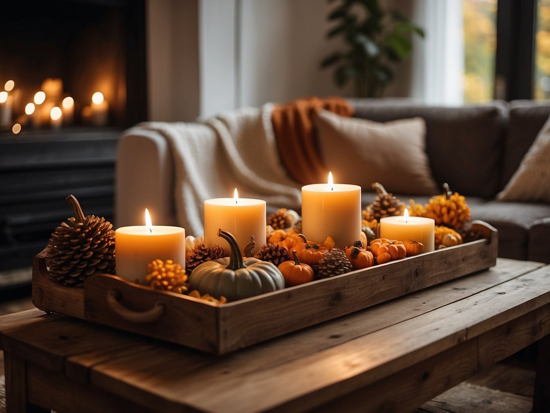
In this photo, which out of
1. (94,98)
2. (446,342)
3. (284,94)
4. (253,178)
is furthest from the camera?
(284,94)

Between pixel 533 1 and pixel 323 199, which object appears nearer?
pixel 323 199

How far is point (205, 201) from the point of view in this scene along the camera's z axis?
1294mm

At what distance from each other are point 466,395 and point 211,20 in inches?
99.8

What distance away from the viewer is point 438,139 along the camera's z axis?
2849mm

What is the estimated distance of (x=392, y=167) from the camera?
2.76 m

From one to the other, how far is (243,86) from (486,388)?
99.6 inches

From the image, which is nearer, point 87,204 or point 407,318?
point 407,318

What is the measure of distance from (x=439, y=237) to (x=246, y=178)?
4.50ft

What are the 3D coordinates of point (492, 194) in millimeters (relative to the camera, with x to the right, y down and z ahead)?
(906, -51, 2758)

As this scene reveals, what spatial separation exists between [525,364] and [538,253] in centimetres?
35

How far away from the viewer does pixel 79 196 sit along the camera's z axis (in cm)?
319

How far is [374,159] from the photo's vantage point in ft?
9.10

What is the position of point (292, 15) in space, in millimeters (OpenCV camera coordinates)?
(109, -1201, 4160)

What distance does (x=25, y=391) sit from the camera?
1.09m

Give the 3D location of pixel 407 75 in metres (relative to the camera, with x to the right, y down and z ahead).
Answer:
(0.82, -0.81, 4.11)

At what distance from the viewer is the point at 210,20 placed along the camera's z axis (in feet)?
11.7

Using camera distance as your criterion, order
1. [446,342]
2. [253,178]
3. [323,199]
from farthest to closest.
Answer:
[253,178] → [323,199] → [446,342]

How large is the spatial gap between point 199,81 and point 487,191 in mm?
1649

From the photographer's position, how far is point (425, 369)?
1.07 m

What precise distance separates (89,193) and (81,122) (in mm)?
412

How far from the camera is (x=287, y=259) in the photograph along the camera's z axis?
1205 millimetres
